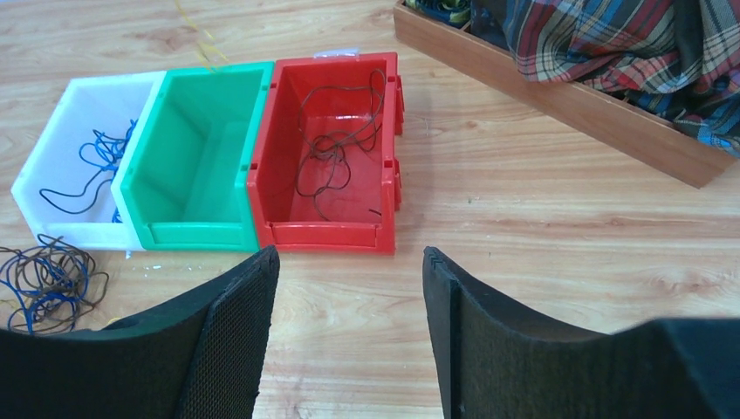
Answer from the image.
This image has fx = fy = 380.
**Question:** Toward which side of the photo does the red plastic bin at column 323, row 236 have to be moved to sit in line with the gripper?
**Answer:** Right

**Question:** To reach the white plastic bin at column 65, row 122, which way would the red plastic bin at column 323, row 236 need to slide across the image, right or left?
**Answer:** Left

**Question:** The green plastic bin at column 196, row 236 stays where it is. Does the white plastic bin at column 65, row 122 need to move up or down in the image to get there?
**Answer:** Down

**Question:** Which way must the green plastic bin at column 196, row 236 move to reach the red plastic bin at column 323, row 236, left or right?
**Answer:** Right

